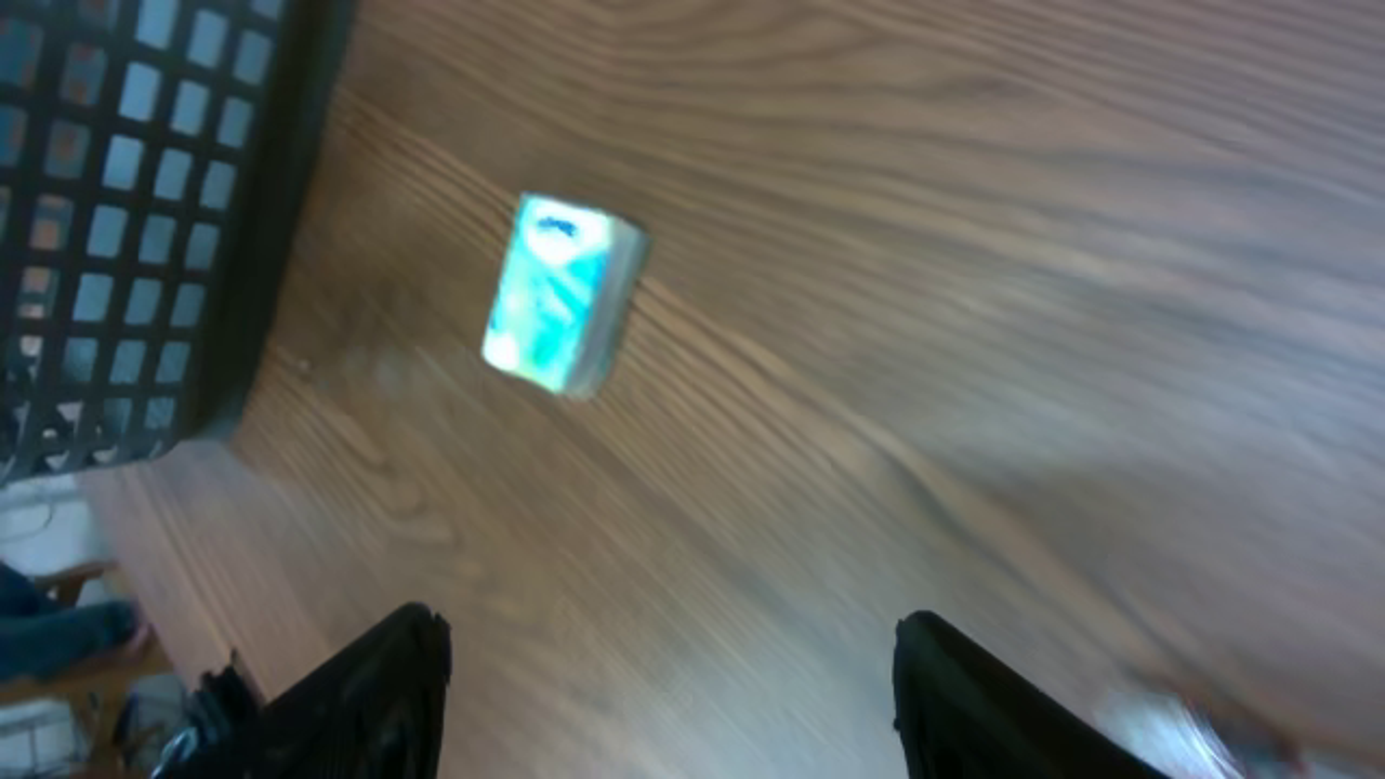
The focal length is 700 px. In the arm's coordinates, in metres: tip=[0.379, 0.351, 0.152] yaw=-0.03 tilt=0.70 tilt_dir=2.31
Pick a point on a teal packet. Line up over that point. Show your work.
Teal packet: at (574, 256)
Spot straight below the gripper: (929, 514)
Offset right in the image ~ -0.132 m
Offset up in the image ~ 0.096 m
Image right, in the arm's axes = (cos(yaw), sin(yaw)) = (cos(-0.03), sin(-0.03)) = (1.000, -0.030)
Image up, in the arm's axes = (-sin(yaw), cos(yaw)) = (0.030, 1.000)
Move = offset right * image right + offset up * image up = -0.132 * (1.000, -0.030) + 0.096 * (0.030, 1.000) = (-0.129, 0.100) m
New position = tip + move = (0.379, 0.351) + (-0.129, 0.100) = (0.250, 0.451) m
Length of the move = sqrt((-0.129)**2 + 0.100**2) = 0.163 m
Lined up to begin with (within 0.02 m)? 0.163 >= 0.02, so no
